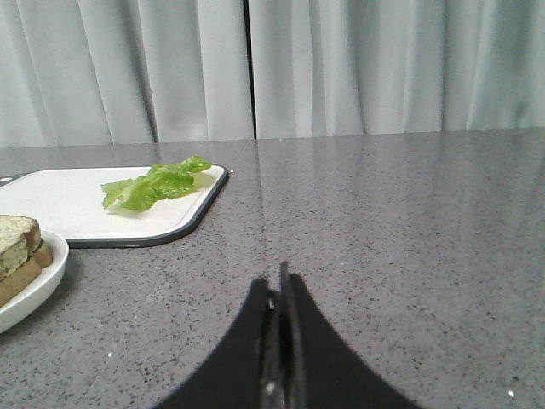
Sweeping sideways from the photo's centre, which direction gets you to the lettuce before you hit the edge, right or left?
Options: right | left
left
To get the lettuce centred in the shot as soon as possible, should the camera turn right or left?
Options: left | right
left
